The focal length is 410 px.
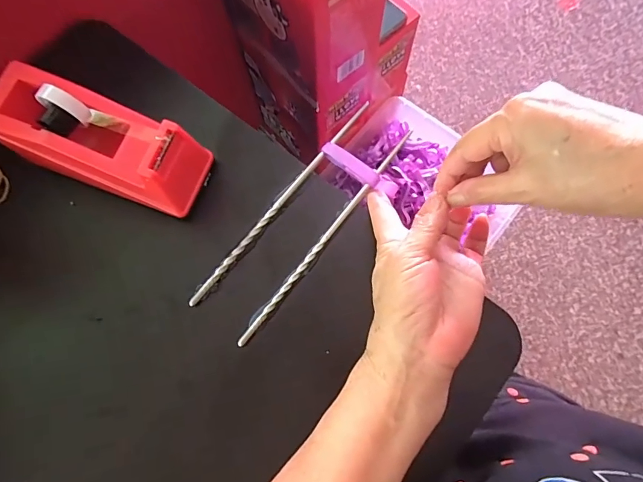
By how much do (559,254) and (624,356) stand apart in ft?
0.957

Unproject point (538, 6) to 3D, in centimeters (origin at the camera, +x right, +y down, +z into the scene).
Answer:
(72.0, -77.6, 137.3)

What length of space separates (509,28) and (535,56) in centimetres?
13.3

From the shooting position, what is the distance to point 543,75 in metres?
1.285

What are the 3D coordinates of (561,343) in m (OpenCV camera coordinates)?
(0.610, 0.261, 1.053)

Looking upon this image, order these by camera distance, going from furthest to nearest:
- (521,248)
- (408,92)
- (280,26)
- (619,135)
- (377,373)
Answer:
(408,92)
(521,248)
(280,26)
(377,373)
(619,135)

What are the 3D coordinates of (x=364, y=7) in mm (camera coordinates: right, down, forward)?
(47, -256, 454)

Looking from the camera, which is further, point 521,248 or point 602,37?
point 602,37

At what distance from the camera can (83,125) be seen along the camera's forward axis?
0.306 m

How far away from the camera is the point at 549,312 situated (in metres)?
1.072

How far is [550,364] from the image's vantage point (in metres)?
1.039

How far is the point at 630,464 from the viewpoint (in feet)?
0.789

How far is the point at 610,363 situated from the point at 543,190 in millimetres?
1065

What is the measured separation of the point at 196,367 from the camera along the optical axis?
321 mm

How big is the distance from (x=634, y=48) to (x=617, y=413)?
3.643 ft

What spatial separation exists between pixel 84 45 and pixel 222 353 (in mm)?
351

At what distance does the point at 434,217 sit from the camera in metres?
0.279

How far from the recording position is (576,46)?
52.17 inches

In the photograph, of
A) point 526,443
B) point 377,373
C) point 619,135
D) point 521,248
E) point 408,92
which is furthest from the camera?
point 408,92

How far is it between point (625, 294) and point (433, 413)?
43.10 inches

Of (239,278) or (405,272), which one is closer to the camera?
(405,272)

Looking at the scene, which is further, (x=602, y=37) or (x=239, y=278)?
(x=602, y=37)

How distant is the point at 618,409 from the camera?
1011 millimetres
